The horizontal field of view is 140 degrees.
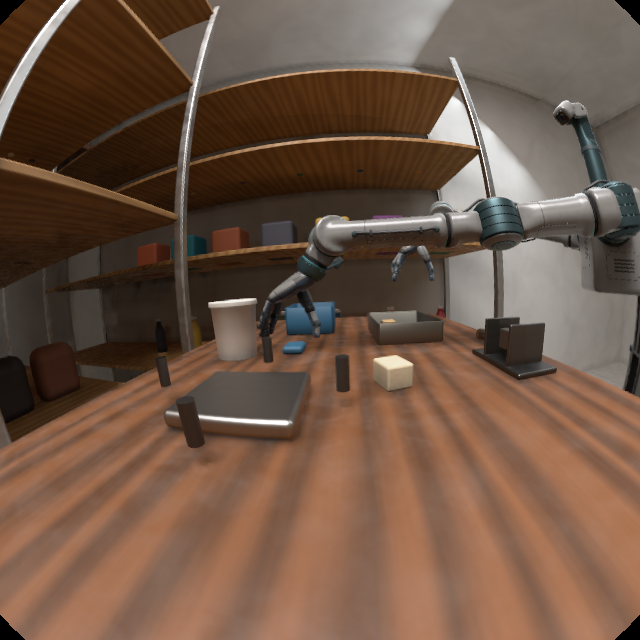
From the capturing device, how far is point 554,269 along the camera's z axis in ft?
5.559

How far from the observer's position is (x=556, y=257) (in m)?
1.676

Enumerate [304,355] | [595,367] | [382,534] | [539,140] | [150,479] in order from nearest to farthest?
[382,534]
[150,479]
[304,355]
[539,140]
[595,367]

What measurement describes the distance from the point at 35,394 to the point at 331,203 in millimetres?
1993

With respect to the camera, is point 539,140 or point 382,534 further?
point 539,140

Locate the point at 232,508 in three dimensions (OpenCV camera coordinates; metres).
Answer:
(-0.059, 0.127, 0.138)

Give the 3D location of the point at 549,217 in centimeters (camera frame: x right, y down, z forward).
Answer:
(40.8, -18.2, 31.4)

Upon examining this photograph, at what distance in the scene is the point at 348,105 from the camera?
1.237 meters

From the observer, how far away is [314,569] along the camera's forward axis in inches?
3.66

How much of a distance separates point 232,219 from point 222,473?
1.865 meters

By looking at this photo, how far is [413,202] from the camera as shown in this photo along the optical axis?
64.06 inches

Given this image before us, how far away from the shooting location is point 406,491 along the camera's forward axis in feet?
0.488

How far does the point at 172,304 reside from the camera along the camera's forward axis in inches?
73.38

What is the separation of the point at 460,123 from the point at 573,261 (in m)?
1.689

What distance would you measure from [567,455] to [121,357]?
6.638ft

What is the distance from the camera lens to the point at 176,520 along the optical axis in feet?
0.389

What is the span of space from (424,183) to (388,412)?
168.9 centimetres

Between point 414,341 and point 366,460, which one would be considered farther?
point 414,341

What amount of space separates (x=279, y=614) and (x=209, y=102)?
181.8 cm

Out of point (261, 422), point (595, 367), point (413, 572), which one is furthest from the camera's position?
point (595, 367)

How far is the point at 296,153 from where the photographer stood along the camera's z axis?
3.585ft

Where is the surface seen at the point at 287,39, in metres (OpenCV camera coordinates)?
(-0.265, -2.284, 1.239)

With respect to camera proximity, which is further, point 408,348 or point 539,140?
point 539,140
